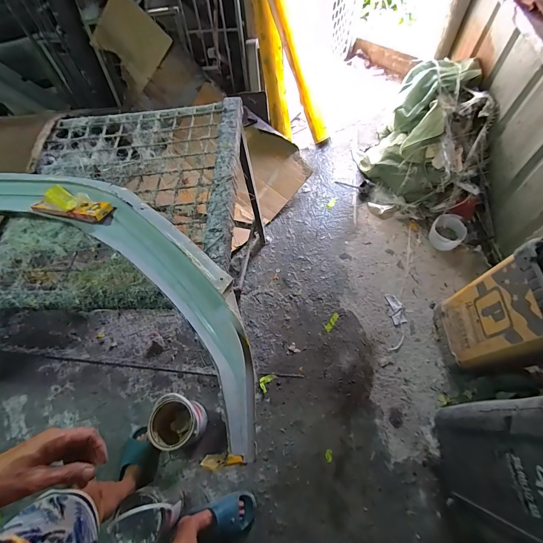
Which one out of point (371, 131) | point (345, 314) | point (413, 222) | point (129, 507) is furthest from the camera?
point (371, 131)

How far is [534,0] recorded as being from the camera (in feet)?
3.668

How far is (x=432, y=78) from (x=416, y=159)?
0.423 metres

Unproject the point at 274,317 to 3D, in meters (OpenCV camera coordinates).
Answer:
(0.013, 0.217, 1.385)

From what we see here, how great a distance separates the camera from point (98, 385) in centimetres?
127.9

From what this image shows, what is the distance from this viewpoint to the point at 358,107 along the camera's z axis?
200.4 centimetres

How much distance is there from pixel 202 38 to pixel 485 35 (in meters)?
1.413

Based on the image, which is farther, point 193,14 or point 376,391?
point 193,14

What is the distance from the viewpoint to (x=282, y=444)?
1.161 meters

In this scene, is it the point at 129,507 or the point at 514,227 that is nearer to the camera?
the point at 129,507

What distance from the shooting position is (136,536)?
89.8cm

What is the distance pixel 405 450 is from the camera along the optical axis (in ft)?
3.725

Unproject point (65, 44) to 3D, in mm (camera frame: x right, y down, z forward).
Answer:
(-1059, -1168, 1519)

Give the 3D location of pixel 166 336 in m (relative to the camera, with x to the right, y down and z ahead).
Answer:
(-0.478, 0.297, 1.353)

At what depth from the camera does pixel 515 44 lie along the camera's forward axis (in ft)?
4.063

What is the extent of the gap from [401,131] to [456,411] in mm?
1310

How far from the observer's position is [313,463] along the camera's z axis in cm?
112.4

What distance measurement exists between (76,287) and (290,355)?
0.906m

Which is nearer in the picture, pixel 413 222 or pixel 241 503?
pixel 241 503

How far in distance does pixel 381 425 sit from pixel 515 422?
1.789 ft

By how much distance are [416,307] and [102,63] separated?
1.969m

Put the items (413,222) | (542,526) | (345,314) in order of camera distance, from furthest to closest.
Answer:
(413,222), (345,314), (542,526)

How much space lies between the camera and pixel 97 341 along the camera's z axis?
4.457ft
